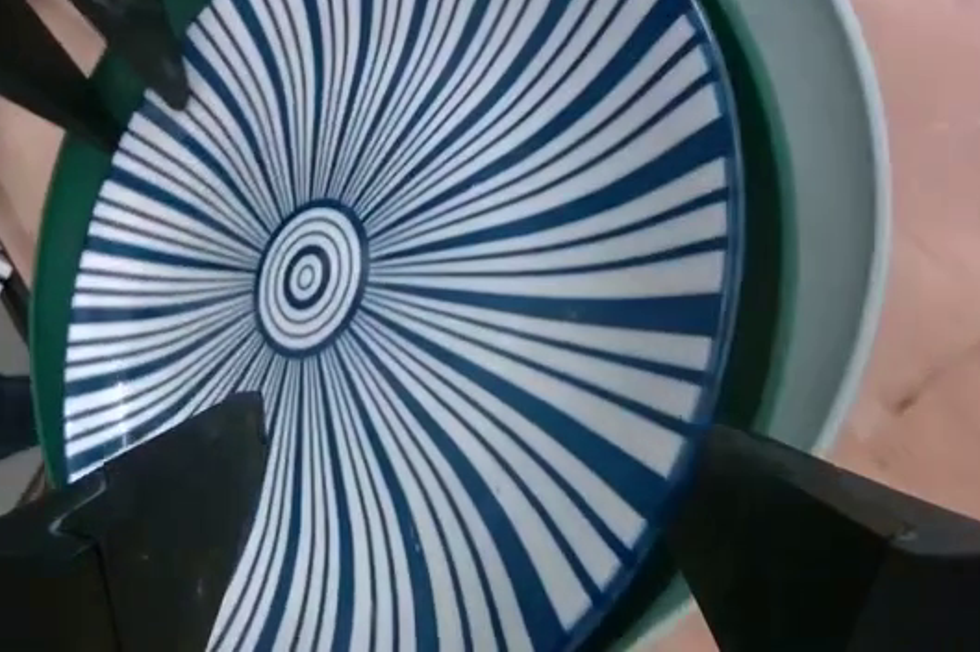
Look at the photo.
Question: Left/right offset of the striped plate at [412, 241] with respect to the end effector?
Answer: 0.4 inches to the left

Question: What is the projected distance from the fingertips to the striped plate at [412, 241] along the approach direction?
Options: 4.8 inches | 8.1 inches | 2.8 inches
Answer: 2.8 inches

